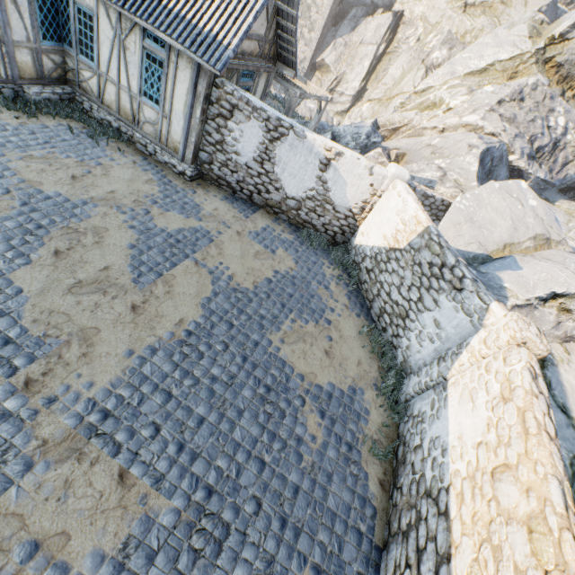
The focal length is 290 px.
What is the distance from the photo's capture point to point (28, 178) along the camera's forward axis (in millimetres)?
6930

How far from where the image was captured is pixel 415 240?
7.81 meters

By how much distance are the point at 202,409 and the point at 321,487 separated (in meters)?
2.51

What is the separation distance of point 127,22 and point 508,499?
12873 millimetres

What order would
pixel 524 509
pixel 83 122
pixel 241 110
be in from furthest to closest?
pixel 83 122, pixel 241 110, pixel 524 509

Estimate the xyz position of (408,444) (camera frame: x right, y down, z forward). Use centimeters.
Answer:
(249, 323, 592)

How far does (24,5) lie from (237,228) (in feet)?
26.3

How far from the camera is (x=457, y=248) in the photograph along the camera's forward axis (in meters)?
8.13

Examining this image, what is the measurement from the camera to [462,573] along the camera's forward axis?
3547 mm

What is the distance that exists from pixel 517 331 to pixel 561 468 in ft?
7.13

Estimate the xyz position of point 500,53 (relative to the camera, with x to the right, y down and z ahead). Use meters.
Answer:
(15.24, -16.71, 20.53)

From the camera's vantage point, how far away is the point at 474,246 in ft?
27.2

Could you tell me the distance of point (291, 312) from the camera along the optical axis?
7.59 meters

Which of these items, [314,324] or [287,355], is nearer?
[287,355]

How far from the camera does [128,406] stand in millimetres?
4695

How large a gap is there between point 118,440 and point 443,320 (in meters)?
6.84

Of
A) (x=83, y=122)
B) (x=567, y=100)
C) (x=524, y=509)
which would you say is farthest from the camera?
(x=567, y=100)

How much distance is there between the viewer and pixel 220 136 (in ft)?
29.3

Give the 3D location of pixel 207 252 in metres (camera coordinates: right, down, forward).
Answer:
(-2.15, -0.93, 7.77)

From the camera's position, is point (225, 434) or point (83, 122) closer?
point (225, 434)

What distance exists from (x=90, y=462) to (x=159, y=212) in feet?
20.0

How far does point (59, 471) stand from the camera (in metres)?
3.88

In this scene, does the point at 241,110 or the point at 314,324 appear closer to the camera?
the point at 314,324
